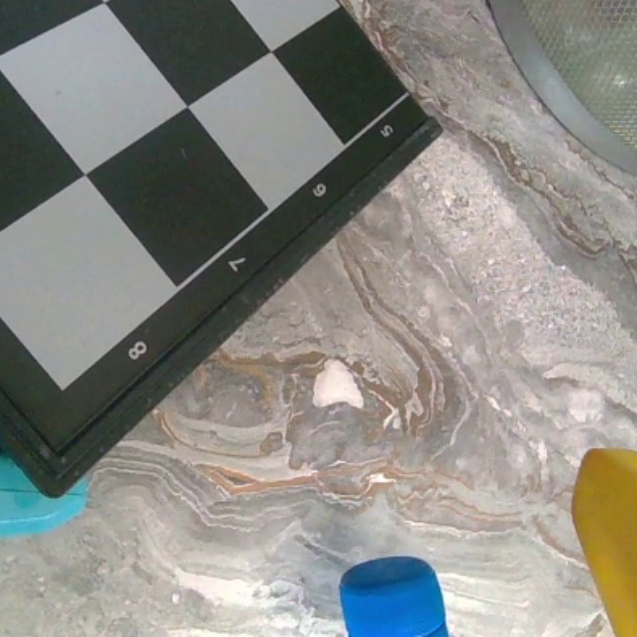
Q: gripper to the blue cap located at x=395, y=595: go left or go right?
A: right
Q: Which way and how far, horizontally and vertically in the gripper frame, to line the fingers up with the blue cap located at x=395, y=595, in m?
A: right 0.042, down 0.097
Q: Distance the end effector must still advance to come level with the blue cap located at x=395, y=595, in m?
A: 0.053
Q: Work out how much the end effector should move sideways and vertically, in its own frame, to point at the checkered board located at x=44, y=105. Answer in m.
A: left 0.057, up 0.033
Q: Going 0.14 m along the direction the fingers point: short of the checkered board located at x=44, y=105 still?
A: No
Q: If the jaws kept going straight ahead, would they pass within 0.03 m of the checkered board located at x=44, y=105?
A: No
